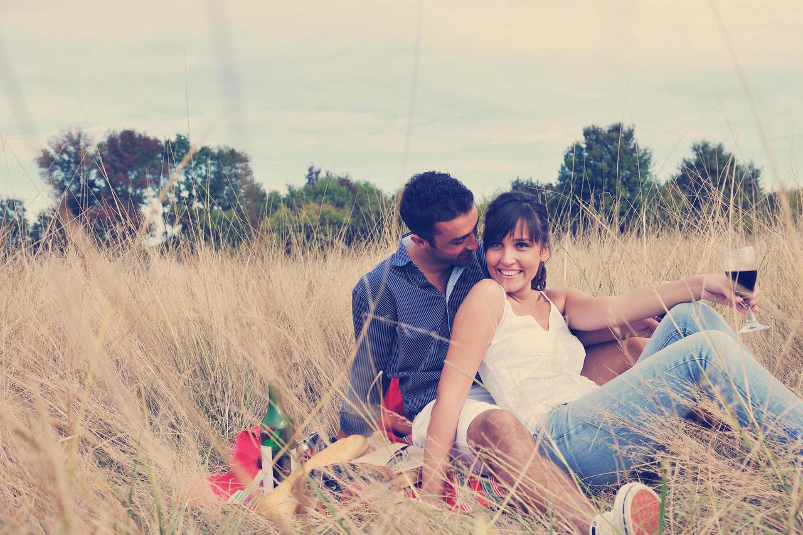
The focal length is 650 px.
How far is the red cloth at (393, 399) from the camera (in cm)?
270.5
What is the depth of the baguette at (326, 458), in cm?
223.8
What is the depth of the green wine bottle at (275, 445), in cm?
237.9
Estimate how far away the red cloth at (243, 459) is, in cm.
246.5
